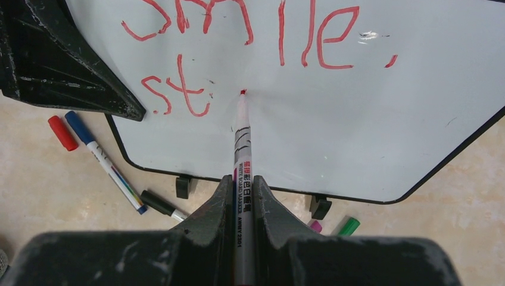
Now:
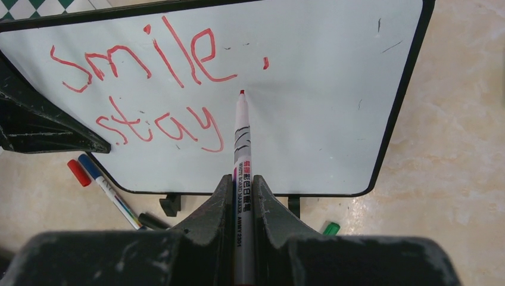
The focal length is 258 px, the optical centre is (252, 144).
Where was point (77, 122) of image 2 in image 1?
[115, 78]
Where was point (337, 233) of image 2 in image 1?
[356, 229]
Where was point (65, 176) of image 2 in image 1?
[42, 135]
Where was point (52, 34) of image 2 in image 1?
out of view
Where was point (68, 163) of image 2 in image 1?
[50, 119]
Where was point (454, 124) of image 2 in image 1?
hidden
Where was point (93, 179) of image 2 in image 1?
[84, 143]
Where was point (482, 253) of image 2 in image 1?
[470, 253]
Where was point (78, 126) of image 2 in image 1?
[115, 84]
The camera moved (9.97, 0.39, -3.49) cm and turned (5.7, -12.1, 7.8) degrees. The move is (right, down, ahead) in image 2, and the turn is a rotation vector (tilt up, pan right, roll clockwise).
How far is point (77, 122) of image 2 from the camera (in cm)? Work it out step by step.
Match in image 1: (115, 78)
Lens distortion: small
Without the rotation = (115, 78) rotated by (-5.7, 12.1, -7.8) degrees = (175, 123)
Shift in x = 175 - 77 = 98 px
Pixels from centre = 175 - 252 = -77 px
Depth = (focal length × move right - pixels from centre × move ahead) / shift = (258 × 9.97 - (-77) × (-3.49)) / 98 = (2572.26 - 268.73) / 98 = 2303.53 / 98 = 23.5 cm
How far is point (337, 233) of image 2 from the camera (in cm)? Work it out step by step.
Match in image 1: (356, 229)
Lens distortion: small
Without the rotation = (356, 229) rotated by (-5.7, 12.1, -7.8) degrees = (447, 250)
Shift in x = 447 - 337 = 110 px
Pixels from centre = 447 - 252 = 195 px
Depth = (focal length × move right - pixels from centre × move ahead) / shift = (258 × 9.97 - 195 × (-3.49)) / 110 = (2572.26 - (-680.55)) / 110 = 3252.81 / 110 = 29.6 cm
